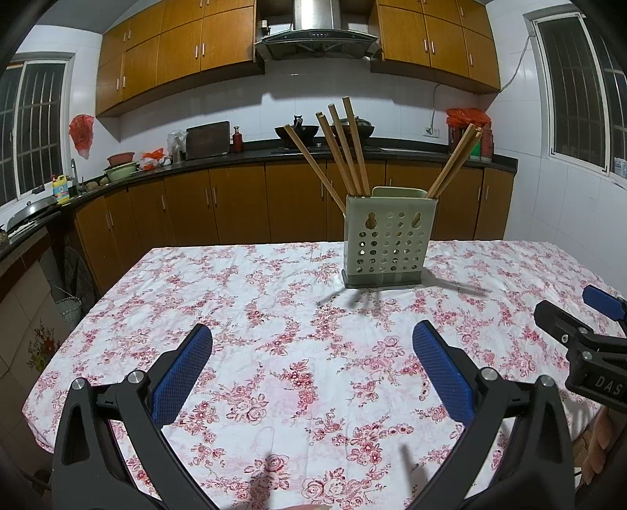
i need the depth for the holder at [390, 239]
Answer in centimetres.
roughly 33.2 cm
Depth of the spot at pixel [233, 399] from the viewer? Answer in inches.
roughly 7.8 in
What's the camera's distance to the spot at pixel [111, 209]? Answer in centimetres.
roughly 125.1 cm
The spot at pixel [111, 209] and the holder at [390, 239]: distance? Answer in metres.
roughly 1.812 m
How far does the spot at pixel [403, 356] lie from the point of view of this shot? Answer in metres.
roughly 0.241 m
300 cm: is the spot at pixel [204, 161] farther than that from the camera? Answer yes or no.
no
